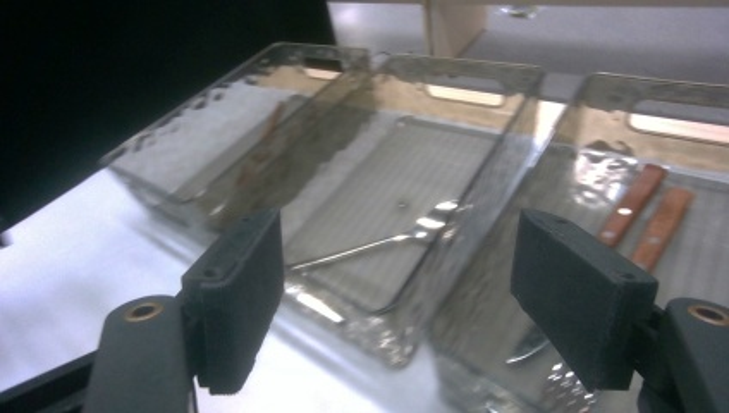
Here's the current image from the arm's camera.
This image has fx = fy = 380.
I need to know which is nearer the camera, pixel column 360, row 384 or pixel column 214, row 288. -> pixel column 214, row 288
Can you tell if the wooden handles at column 664, row 224 is closer to the camera than pixel column 114, row 85? True or false? -> true
Need depth of the spoon at column 387, row 240 from the camera. Use cm. Say it as you would aloud. -> thirty-one centimetres
Find the distance between pixel column 155, row 45 and the camera. Use cm. Say it as you would aloud. -> one hundred six centimetres
For this image, is the camera closer to pixel column 368, row 367 or not, when compared with pixel column 638, row 136? True or false? -> true
Along the viewing direction, how far away is pixel column 50, row 92 (cm)? Say it as you would aloud. -> eighty-seven centimetres
